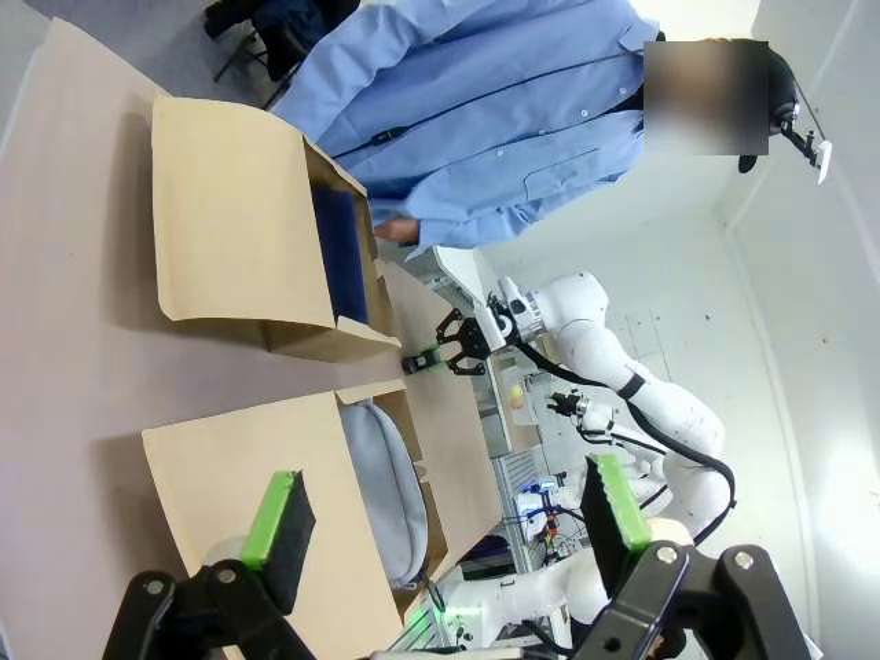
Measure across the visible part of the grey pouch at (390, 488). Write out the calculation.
Actual size ≈ 19.2 cm
Edge pixels: (365, 401), (416, 580)
Size in the image = √((416 − 365)² + (580 − 401)²) = 186 px
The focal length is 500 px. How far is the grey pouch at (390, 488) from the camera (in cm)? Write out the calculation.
Depth = focal length × actual size ÷ size in the image = 500 × 19.2 ÷ 186 = 51.6 cm
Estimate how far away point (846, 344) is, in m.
2.32
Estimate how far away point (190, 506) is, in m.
0.28
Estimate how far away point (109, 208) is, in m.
0.33
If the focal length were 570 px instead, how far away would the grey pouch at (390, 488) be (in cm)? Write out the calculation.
Depth = focal length × actual size ÷ size in the image = 570 × 19.2 ÷ 186 = 58.8 cm
